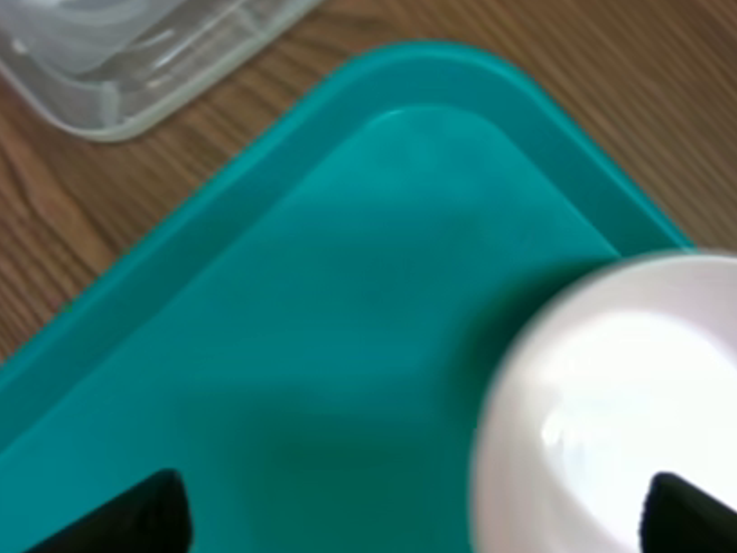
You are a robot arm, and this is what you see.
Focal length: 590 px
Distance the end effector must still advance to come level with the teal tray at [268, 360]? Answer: 92 mm.
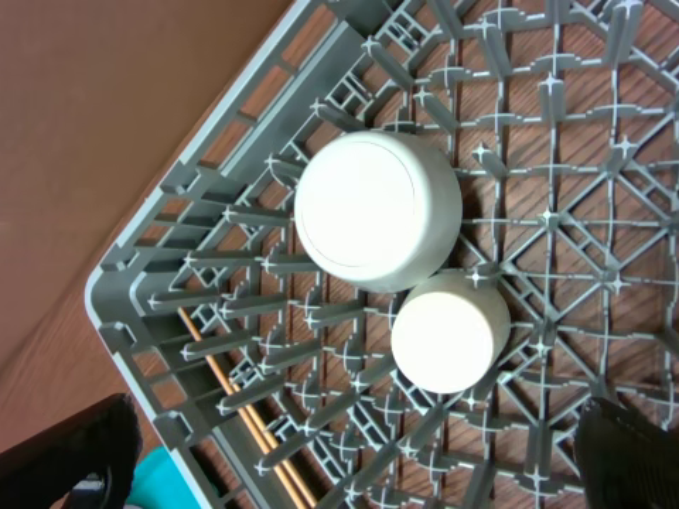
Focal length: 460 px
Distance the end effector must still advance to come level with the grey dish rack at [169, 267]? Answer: 333 mm.
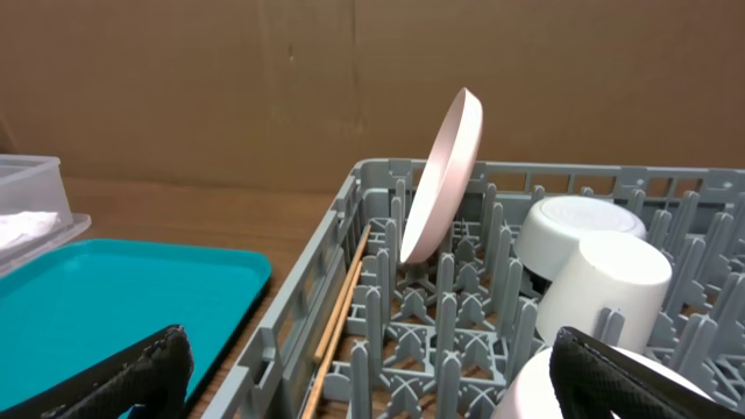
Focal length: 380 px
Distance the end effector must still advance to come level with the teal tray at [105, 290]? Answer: 271 mm.
